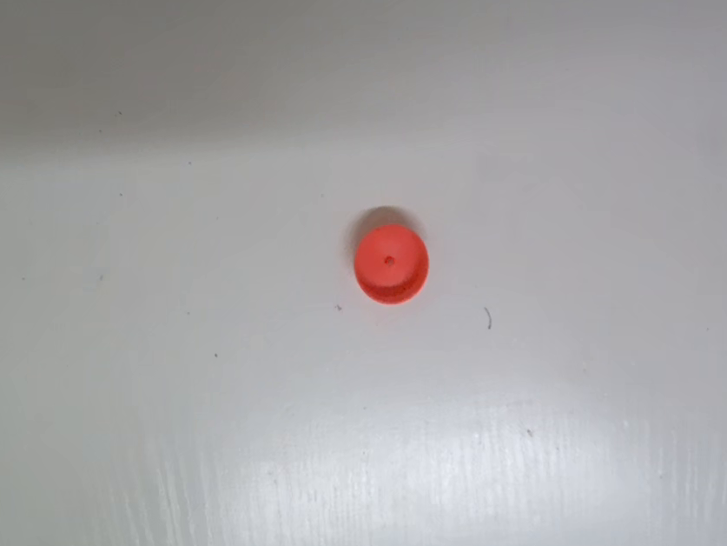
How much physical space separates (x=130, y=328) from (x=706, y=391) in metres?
0.224

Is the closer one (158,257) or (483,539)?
(158,257)

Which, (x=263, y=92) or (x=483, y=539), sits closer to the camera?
(x=263, y=92)

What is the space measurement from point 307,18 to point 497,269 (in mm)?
103

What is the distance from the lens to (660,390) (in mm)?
228

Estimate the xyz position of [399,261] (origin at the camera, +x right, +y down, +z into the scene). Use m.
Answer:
(0.013, -0.003, 0.208)

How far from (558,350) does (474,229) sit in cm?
5.6

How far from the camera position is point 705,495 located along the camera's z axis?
0.237m

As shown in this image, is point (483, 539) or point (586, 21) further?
point (483, 539)

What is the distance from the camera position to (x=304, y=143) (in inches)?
7.92

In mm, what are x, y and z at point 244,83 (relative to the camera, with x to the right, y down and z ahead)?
(-39, -57, 197)

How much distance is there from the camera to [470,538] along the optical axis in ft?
0.755

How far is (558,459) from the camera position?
0.228 m

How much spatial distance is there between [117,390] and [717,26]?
245 millimetres

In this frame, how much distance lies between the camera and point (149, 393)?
8.24 inches

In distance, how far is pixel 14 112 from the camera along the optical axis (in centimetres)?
19.2

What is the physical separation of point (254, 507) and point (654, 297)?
0.172 m

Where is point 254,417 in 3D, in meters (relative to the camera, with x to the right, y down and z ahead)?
(-0.040, 0.051, 0.214)

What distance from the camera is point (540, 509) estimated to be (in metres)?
0.231

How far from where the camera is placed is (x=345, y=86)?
0.200m

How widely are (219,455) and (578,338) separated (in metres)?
0.143
